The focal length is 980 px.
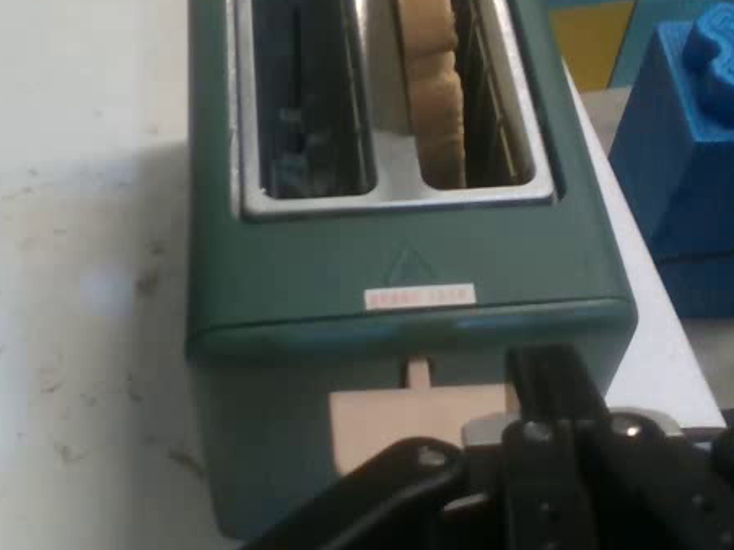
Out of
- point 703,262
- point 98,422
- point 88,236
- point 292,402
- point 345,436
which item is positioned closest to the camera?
point 345,436

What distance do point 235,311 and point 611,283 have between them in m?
0.11

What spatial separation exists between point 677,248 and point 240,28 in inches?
30.44

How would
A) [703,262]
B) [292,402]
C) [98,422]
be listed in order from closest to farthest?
[292,402]
[98,422]
[703,262]

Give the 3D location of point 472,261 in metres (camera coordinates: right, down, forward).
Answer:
(0.030, -0.004, 0.279)

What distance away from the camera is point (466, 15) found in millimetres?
363

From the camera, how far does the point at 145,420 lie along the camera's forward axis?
1.366 feet

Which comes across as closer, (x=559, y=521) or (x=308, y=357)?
(x=559, y=521)

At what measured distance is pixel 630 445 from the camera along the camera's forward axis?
0.436ft

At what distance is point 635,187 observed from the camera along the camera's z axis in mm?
1044

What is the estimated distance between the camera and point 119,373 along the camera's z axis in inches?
16.86

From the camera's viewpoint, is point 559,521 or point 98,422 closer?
point 559,521

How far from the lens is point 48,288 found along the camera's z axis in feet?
1.48

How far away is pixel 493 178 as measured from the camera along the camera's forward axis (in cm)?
33.8

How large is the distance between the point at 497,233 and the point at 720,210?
74.5 centimetres

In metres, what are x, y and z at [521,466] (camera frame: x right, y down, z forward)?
(0.020, 0.024, 0.126)

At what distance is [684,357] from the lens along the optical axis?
1.475ft

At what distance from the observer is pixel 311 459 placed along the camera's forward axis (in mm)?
327

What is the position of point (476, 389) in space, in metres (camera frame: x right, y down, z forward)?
(0.031, 0.032, 0.278)

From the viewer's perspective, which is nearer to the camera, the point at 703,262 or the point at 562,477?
the point at 562,477

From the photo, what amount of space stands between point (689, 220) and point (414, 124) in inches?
28.89

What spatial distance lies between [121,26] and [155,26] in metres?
0.02

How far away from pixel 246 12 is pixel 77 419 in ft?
0.62
